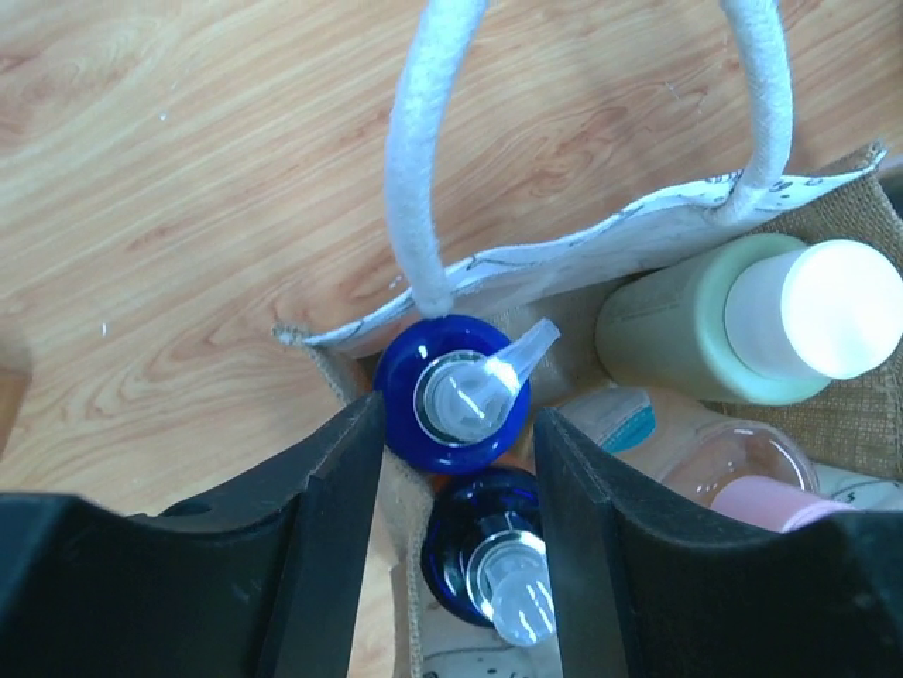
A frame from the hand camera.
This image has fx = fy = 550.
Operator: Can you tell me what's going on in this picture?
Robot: A dark two-fingered gripper reaches down over a fabric-lined container with a white rope handle, which holds several bottles.
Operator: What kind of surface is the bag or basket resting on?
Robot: A light wood-grain surface
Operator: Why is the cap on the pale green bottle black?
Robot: It isn't black; it's white.
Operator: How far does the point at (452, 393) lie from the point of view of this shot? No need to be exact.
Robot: 0.15 m.
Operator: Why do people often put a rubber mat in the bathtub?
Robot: To avoid slipping
